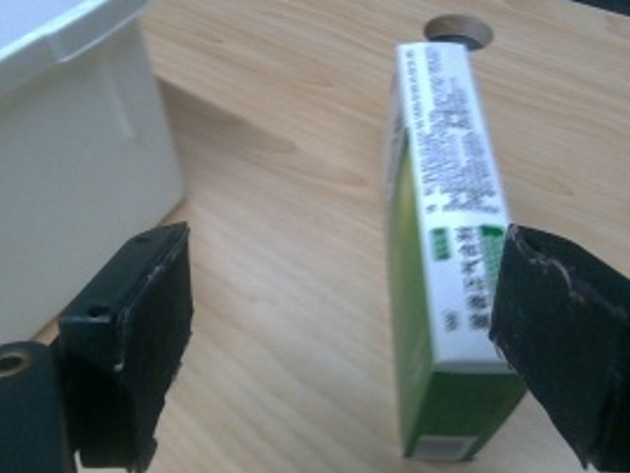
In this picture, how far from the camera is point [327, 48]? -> 370 mm.
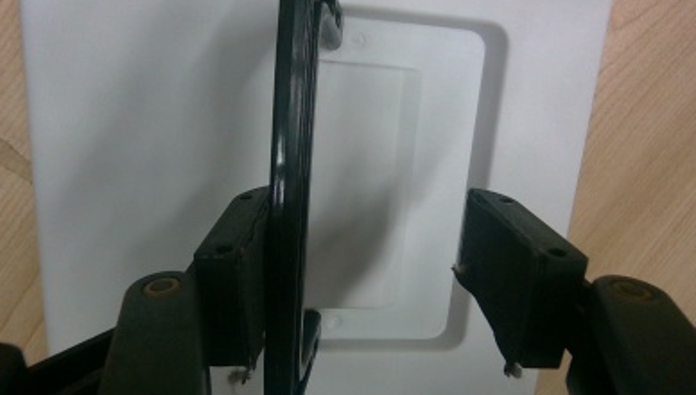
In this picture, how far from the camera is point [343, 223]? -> 134 mm.
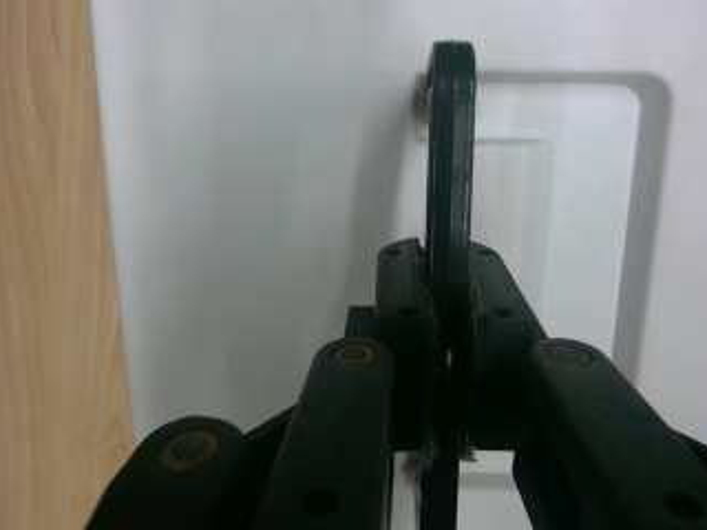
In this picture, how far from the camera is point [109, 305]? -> 345 mm.
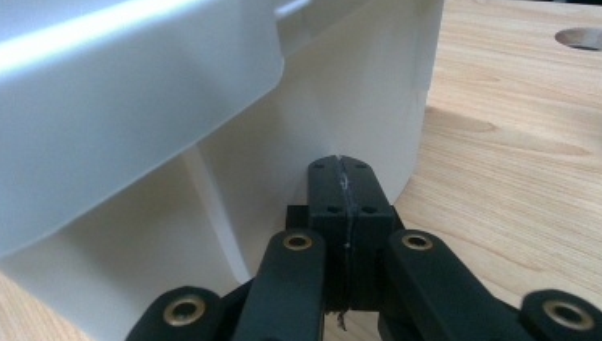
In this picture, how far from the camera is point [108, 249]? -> 61 mm.
